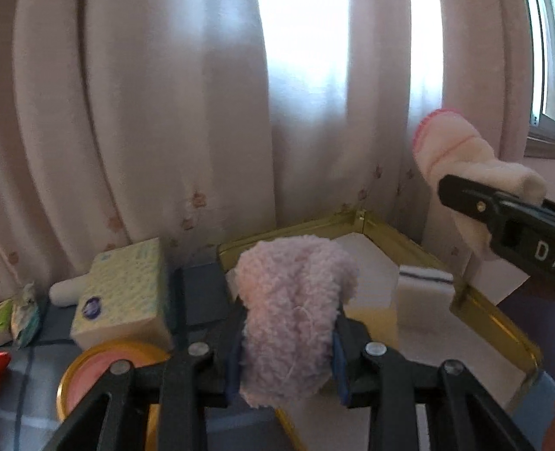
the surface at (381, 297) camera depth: 25.2 centimetres.
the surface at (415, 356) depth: 18.7 centimetres.
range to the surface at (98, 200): 25.0 centimetres.
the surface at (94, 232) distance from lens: 26.5 centimetres.
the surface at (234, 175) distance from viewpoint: 28.7 centimetres.
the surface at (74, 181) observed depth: 22.5 centimetres.
